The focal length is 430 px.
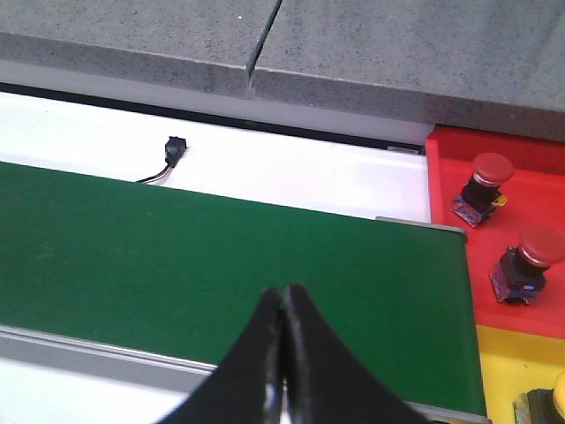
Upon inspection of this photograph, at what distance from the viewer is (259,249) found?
357mm

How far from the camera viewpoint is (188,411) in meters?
0.063

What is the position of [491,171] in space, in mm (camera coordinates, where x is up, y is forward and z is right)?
(28, 414, 200)

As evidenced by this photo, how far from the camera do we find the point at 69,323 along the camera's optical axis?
0.310m

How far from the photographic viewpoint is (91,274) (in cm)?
33.6

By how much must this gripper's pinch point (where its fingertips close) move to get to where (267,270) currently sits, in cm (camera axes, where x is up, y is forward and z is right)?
(-2.3, 22.8, -1.2)

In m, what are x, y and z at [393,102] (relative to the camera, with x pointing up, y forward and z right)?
(0.110, 0.483, 0.126)

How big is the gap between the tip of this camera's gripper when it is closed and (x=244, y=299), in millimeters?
217

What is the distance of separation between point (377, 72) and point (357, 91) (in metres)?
0.033

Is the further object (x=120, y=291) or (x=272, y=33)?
(x=272, y=33)

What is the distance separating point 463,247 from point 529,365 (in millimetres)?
114

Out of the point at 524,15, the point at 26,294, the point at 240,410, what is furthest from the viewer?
the point at 524,15

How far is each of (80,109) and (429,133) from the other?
447 millimetres

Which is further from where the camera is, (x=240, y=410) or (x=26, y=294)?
(x=26, y=294)

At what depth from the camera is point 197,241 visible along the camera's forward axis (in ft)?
1.179

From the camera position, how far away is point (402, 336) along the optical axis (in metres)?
0.315

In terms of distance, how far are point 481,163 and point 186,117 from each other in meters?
0.359

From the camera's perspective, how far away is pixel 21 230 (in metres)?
0.360

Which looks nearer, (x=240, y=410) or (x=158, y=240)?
(x=240, y=410)

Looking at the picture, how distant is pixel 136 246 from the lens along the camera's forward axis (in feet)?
1.163

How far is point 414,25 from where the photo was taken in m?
0.564

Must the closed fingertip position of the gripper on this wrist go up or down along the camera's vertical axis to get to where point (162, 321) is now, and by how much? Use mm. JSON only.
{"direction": "down", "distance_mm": 54}

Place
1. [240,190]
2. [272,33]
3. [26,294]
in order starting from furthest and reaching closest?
[272,33] → [240,190] → [26,294]

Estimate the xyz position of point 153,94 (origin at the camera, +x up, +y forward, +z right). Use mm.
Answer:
(137, 558, -162)

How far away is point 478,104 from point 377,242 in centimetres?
21.3

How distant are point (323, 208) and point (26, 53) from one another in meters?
0.405

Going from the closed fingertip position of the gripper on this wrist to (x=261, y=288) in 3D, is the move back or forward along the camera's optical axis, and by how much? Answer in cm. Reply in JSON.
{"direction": "forward", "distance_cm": 21.8}
